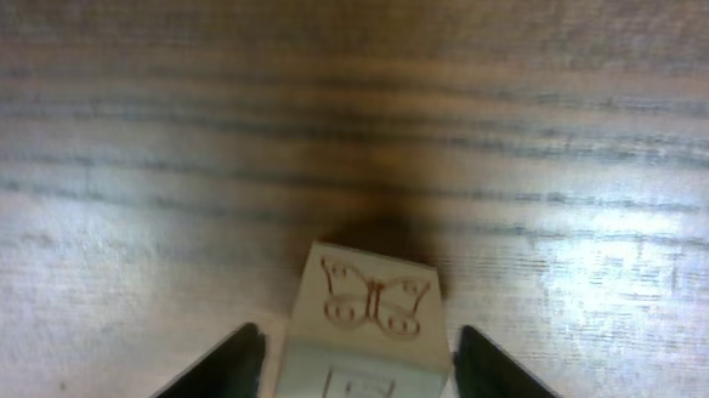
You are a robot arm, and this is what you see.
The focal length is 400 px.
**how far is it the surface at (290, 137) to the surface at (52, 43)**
~0.051 metres.

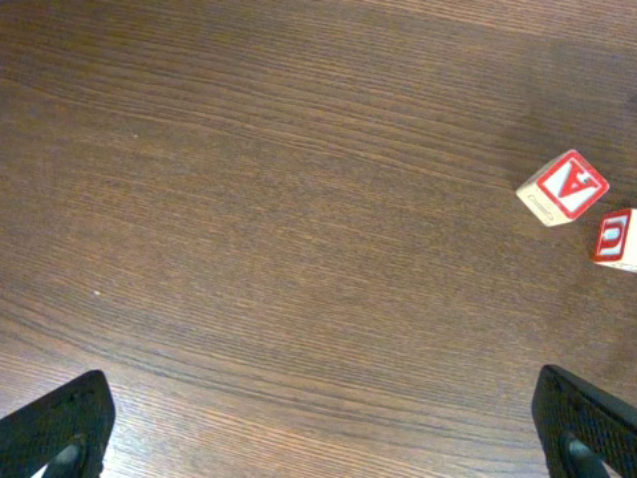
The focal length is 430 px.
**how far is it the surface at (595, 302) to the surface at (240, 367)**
~0.222 metres.

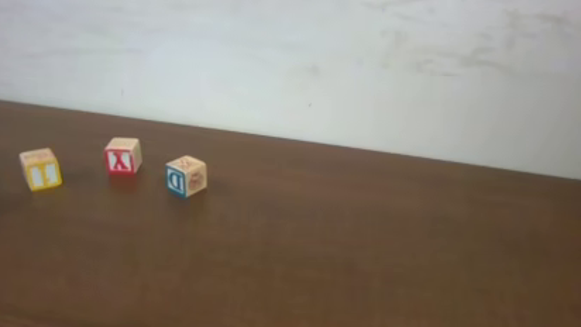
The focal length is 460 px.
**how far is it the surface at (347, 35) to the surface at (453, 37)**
~0.129 metres.

